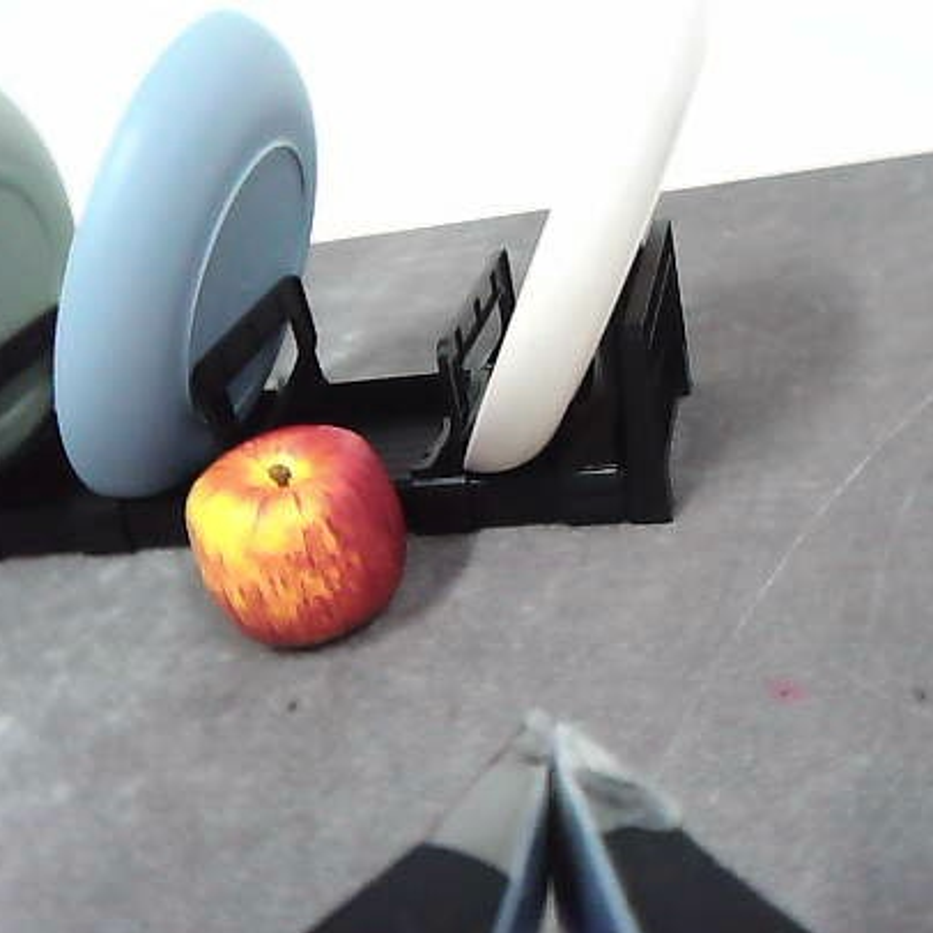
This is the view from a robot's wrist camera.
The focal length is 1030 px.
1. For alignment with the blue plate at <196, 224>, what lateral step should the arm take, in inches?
4.7 to the left
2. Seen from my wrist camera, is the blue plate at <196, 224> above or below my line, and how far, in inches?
1.9 up
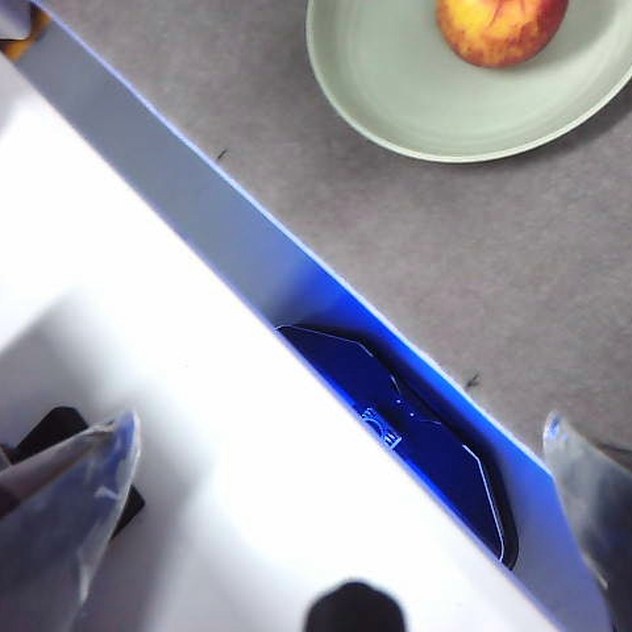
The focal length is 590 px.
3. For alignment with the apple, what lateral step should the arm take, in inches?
3.0 to the right
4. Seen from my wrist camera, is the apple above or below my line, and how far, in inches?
3.8 up
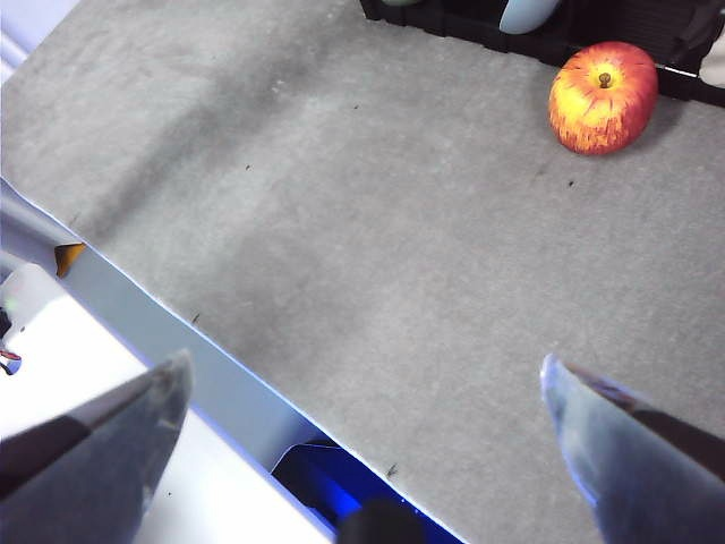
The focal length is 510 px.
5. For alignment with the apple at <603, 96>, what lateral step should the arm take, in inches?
6.0 to the right
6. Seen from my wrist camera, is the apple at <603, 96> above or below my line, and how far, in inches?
2.2 up
